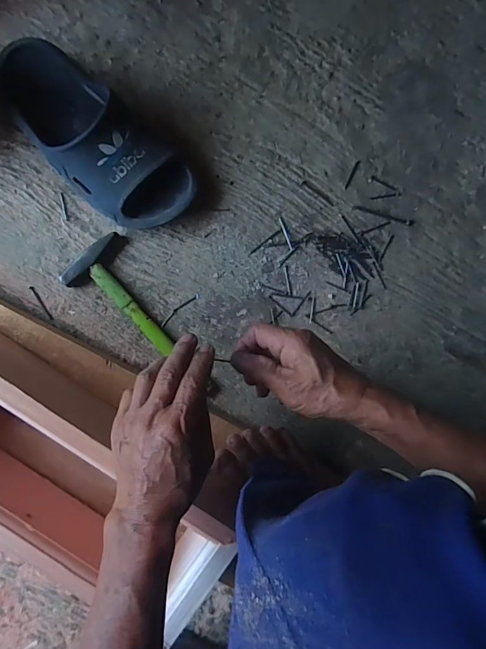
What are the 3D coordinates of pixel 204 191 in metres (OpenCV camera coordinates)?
(-0.054, -0.168, 0.522)

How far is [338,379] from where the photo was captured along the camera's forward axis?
36.9 centimetres

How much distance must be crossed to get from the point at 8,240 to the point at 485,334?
63.8cm

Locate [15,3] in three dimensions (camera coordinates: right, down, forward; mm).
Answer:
(-288, -400, 489)

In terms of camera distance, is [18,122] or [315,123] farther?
[315,123]

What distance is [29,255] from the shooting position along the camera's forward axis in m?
0.504

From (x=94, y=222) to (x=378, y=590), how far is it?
1.636ft

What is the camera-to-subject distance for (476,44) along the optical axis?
549 millimetres

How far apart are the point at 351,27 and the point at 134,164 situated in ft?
1.061

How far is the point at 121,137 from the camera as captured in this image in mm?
448

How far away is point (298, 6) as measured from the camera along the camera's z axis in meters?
0.527

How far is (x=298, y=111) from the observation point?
0.534m

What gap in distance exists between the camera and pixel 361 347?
55.5 cm

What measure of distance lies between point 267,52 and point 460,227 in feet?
1.084

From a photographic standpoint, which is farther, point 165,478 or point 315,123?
point 315,123

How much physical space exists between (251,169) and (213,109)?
0.089 metres

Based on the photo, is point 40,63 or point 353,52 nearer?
point 40,63

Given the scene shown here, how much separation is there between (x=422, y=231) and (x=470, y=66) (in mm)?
205

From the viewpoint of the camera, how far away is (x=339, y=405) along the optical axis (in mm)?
365

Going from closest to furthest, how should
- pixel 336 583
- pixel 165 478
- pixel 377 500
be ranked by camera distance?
pixel 336 583, pixel 377 500, pixel 165 478

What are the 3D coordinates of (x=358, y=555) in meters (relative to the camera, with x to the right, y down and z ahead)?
(0.040, 0.083, 0.146)

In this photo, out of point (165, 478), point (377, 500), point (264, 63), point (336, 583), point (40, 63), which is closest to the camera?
point (336, 583)

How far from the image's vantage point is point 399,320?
0.558 metres
